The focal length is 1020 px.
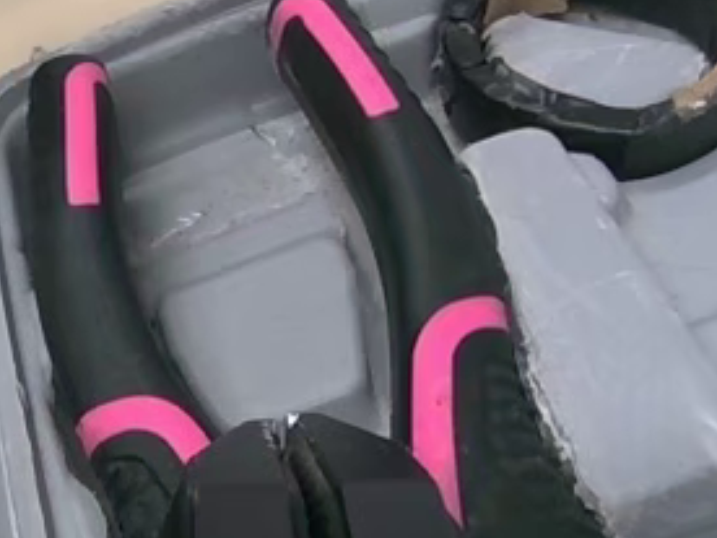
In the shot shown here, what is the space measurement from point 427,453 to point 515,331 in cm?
2.1

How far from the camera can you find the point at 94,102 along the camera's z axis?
0.14 m

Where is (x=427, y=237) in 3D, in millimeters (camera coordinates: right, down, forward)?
(8, -3, 124)

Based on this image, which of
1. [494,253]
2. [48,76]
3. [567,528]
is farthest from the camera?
[48,76]

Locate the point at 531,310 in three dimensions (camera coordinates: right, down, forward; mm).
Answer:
(20, 5, 123)

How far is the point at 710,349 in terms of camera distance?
0.12m

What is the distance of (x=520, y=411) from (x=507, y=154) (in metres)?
0.04

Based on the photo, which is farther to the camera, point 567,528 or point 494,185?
point 494,185

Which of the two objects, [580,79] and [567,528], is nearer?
[567,528]

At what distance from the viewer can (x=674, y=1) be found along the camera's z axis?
16.3 centimetres

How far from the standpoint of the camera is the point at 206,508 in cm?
7.3

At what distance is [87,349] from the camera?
0.12 meters

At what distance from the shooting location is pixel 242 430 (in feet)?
0.31

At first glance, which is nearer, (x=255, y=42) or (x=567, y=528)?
(x=567, y=528)

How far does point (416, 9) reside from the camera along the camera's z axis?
0.533 ft

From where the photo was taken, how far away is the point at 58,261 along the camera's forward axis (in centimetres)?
12.7

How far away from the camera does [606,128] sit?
5.51 inches

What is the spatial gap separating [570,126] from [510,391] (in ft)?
0.15

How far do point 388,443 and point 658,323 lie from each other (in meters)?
0.04

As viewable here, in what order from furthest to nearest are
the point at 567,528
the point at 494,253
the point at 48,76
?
the point at 48,76 > the point at 494,253 > the point at 567,528

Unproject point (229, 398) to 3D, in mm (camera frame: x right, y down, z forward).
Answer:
(-16, 17, 131)

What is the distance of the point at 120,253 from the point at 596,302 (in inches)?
2.28

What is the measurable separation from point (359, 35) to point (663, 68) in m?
0.04
